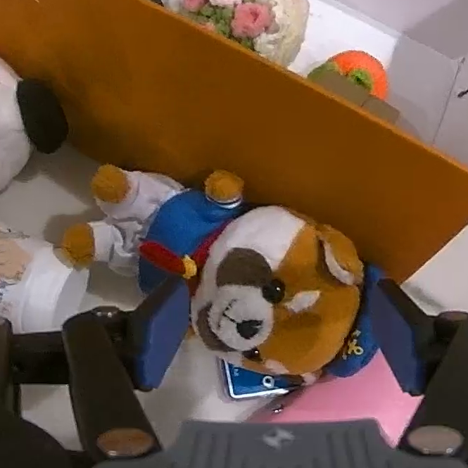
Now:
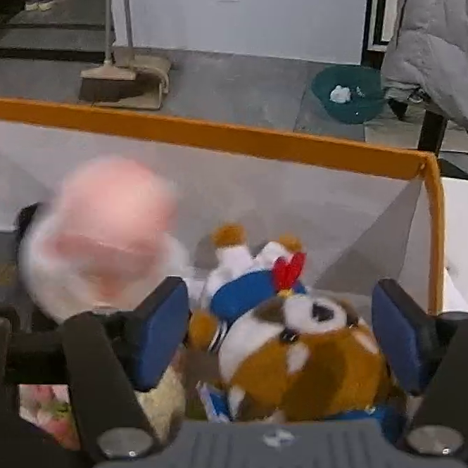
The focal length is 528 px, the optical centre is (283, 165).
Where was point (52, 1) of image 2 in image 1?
out of view
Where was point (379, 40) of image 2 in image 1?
out of view
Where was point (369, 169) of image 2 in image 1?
out of view
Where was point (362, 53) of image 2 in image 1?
out of view
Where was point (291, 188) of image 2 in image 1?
out of view
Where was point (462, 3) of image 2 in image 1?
out of view
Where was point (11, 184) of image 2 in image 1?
out of view
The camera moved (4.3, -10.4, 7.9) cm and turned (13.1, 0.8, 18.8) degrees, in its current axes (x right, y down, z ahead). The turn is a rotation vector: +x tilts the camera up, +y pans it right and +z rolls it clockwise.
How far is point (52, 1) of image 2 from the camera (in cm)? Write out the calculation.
Match in image 1: out of view, so can't triangulate
Estimated depth ~ 243.8 cm
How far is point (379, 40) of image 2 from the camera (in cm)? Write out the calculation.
Match in image 1: out of view, so can't triangulate
Estimated depth ~ 178.2 cm
